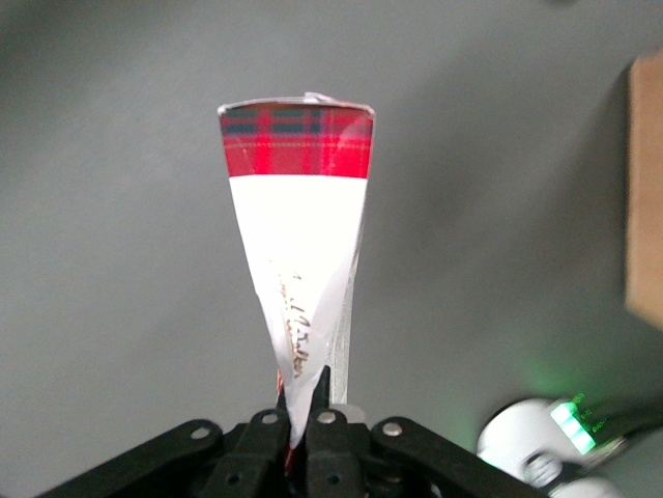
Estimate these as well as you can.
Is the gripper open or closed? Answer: Closed on an item
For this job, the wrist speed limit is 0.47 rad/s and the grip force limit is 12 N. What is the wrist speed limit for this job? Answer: The wrist speed limit is 0.47 rad/s.
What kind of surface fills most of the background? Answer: A plain, smooth grey surface fills most of the background.
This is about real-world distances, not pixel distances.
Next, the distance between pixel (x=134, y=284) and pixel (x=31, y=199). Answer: 156 mm
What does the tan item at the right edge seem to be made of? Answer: It seems to be made of cardboard or wood.
